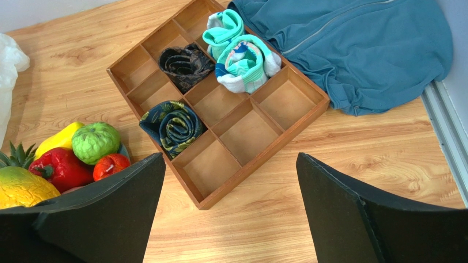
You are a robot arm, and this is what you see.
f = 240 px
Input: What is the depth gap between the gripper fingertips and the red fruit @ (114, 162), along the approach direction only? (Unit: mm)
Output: approx. 122 millimetres
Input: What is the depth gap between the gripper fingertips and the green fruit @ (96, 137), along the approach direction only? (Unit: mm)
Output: approx. 153 millimetres
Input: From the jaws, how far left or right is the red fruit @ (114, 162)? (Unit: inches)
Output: left by 7.5 inches
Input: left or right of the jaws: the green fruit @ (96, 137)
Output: left
